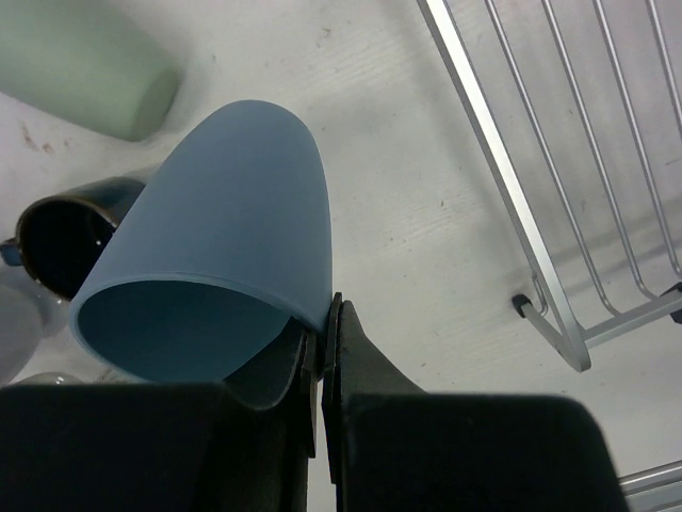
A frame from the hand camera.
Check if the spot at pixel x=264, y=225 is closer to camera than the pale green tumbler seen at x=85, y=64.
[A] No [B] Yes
B

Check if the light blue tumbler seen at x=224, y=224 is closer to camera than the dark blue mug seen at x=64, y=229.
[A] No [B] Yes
B

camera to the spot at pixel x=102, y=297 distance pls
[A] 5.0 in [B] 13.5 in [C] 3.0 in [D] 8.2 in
A

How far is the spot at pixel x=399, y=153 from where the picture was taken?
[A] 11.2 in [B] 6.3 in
A

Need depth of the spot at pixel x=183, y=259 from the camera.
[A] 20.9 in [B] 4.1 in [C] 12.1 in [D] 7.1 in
B

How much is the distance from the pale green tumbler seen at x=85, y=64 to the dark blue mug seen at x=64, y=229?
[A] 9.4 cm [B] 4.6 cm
A

